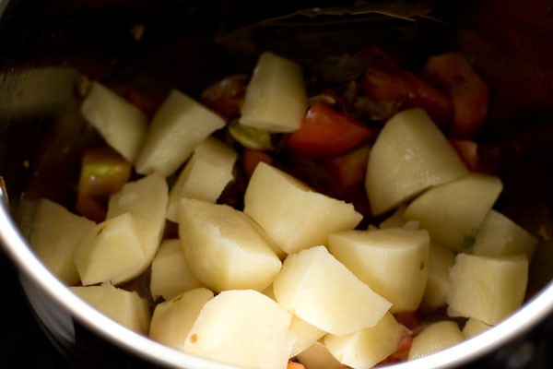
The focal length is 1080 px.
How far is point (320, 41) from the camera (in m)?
0.430
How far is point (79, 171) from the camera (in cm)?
42.4
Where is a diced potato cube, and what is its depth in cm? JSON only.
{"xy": [294, 209], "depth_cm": 37.8}
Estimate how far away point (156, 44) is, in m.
0.444
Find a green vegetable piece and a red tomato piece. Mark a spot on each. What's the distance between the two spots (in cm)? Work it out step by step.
Green vegetable piece: at (250, 136), depth ≈ 41.6 cm
Red tomato piece: at (327, 133), depth ≈ 41.2 cm
Gap across the image ≈ 3.0 cm
Depth gap = 41.6 - 41.2 = 0.4 cm
Total distance = √(gap across the image² + depth gap²) = √(3.0² + 0.4²) = 3.0 cm
